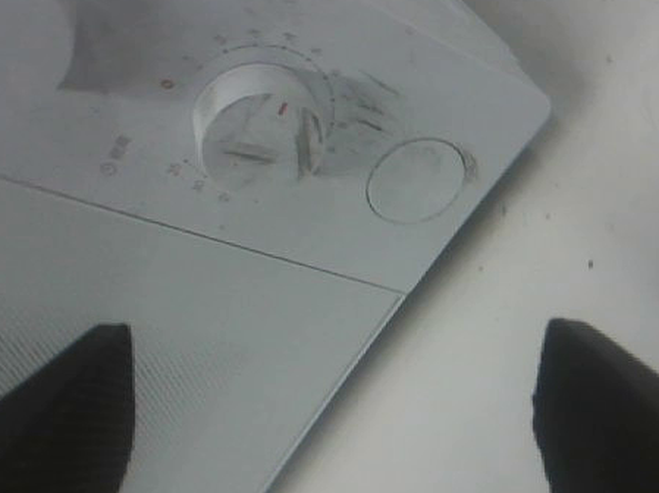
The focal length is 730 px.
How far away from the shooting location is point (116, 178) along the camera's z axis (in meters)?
0.22

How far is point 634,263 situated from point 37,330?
0.19m

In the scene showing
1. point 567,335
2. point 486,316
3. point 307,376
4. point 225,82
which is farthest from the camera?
point 307,376

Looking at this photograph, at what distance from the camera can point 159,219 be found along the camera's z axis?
0.23 meters

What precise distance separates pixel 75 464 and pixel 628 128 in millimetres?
201

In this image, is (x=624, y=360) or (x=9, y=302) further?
(x=9, y=302)

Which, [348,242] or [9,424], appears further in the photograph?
[348,242]

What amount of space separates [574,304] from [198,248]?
12.3 cm

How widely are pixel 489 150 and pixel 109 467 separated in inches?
6.82

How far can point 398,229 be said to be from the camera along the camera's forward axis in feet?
0.85

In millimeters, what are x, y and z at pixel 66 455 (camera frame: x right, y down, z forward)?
(-33, 26, 94)

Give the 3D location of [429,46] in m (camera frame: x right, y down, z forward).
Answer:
(0.030, -0.060, 0.215)

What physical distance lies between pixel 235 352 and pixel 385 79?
0.395 feet

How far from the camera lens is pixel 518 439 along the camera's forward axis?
0.24 meters

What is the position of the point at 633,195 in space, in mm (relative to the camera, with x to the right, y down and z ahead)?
(94, -16, 228)

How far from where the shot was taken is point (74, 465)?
97 mm

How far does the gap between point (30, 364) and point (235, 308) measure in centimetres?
7.1

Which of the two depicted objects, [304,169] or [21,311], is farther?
[21,311]

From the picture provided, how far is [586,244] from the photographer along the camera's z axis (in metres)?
0.24

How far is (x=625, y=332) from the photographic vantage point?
218 mm

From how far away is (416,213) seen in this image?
0.26 meters

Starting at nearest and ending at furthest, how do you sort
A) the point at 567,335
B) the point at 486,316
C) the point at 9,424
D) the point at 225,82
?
the point at 9,424
the point at 567,335
the point at 225,82
the point at 486,316

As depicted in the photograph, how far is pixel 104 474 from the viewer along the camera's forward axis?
109 mm
